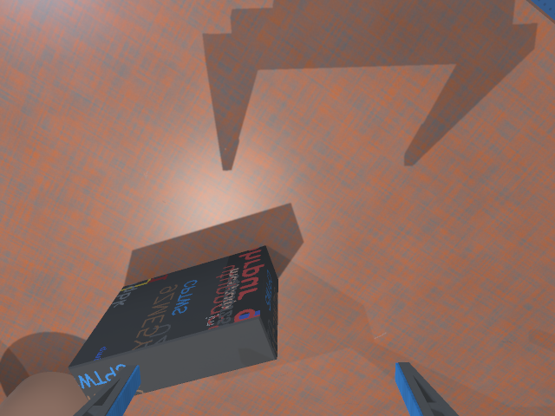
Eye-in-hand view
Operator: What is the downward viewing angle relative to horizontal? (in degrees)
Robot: 70
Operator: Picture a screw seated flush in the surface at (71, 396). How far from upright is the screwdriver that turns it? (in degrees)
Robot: 86
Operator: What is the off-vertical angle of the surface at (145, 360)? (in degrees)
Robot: 90
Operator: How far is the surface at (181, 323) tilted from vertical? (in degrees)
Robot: 0
